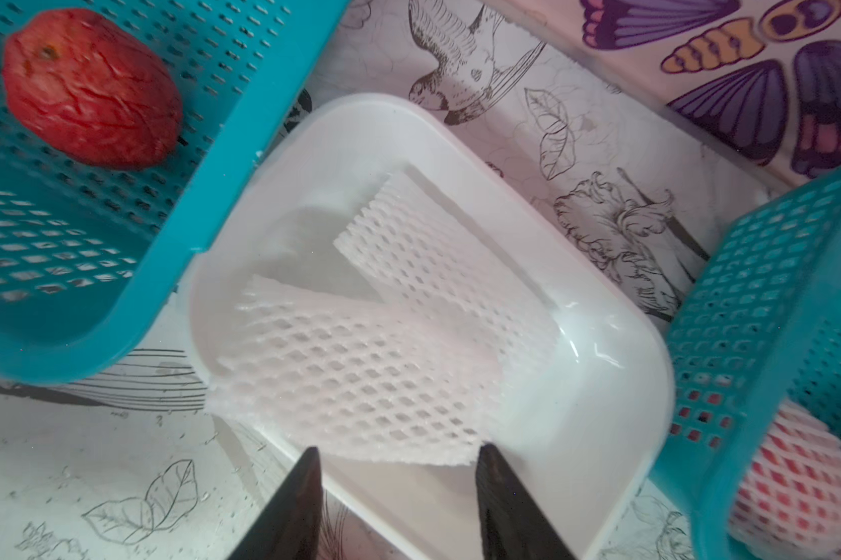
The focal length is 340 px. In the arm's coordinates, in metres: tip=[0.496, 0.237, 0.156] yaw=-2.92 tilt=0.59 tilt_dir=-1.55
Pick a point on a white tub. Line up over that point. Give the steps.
White tub: at (621, 385)
Where the gripper would land: (383, 404)
Gap right in the image ~ 0.142 m
Gap up in the image ~ 0.002 m
Image right, in the arm's axes = (cos(yaw), sin(yaw)) = (cos(-2.92), sin(-2.92)) = (-0.976, -0.220)
Image up, in the arm's axes = (-sin(yaw), cos(yaw)) = (0.220, -0.976)
Move = gap right * image right + gap up * image up = 0.142 * (-0.976, -0.220) + 0.002 * (0.220, -0.976) = (-0.138, -0.033) m
Target = tip + move = (0.496, 0.237) + (-0.138, -0.033) = (0.358, 0.204) m
Distance to move = sqrt((-0.138)**2 + (-0.033)**2) = 0.142 m
Lined up before the move (within 0.02 m)? 0.142 >= 0.02, so no
